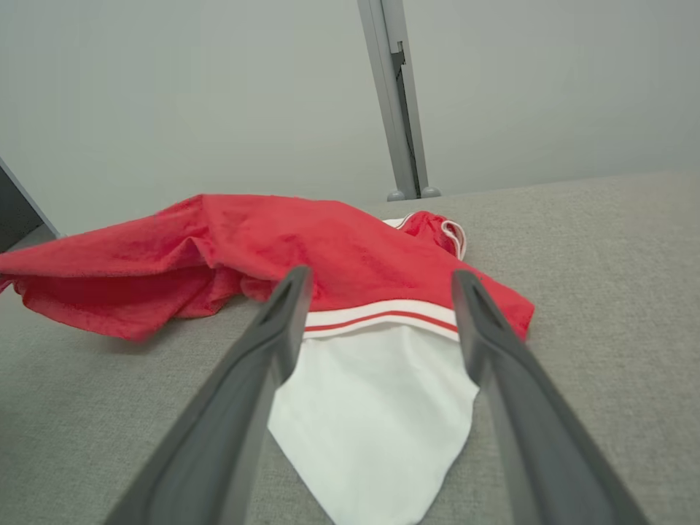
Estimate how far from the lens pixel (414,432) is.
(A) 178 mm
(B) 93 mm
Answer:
A
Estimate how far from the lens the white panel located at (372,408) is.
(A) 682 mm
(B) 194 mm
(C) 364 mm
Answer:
B
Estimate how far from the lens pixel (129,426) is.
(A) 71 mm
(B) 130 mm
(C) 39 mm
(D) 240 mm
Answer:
D
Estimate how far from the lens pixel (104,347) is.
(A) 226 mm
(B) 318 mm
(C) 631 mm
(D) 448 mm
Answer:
B
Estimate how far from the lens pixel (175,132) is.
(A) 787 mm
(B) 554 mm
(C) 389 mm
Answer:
A
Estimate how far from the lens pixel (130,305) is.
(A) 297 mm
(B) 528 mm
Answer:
A
